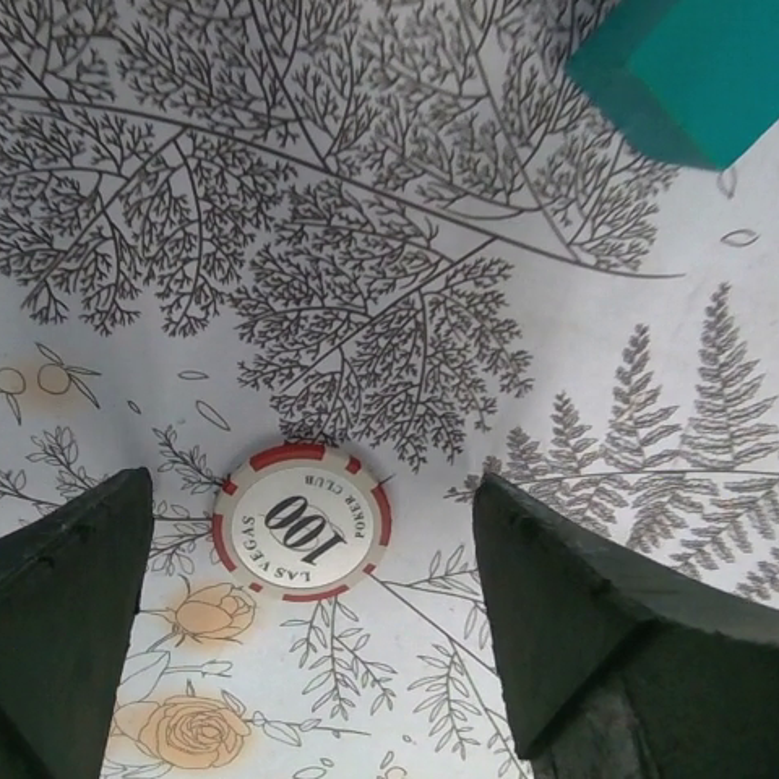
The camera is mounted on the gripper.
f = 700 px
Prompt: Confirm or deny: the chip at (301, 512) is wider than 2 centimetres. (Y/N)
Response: Y

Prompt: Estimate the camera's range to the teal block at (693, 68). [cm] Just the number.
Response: 10.2

